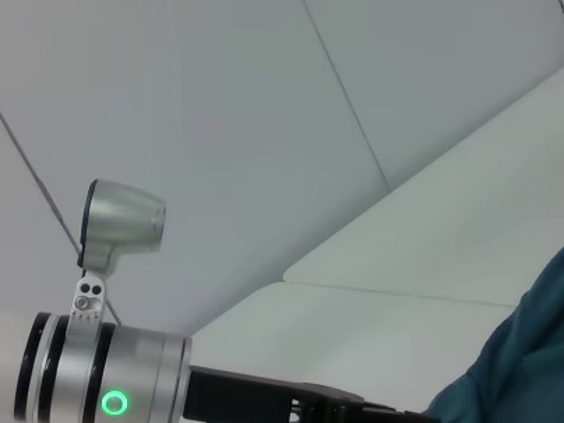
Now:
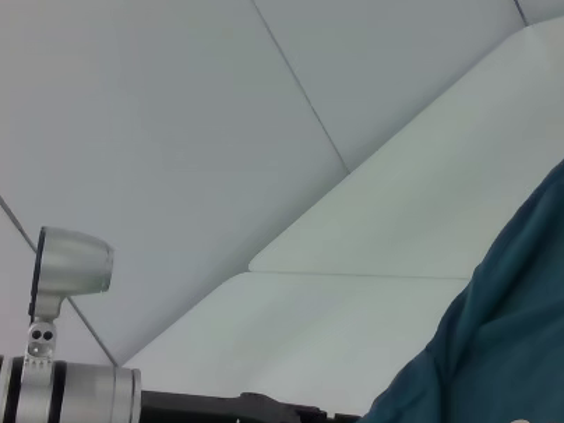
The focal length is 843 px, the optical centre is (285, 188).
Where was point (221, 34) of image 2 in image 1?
[274, 41]
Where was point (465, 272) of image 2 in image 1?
[510, 300]
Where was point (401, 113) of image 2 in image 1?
[447, 136]
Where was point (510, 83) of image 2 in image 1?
[562, 113]
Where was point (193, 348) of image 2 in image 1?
[222, 352]
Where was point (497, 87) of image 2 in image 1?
[549, 116]
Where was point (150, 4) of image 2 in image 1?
[207, 6]
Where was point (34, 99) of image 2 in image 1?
[85, 91]
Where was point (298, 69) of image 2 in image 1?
[348, 82]
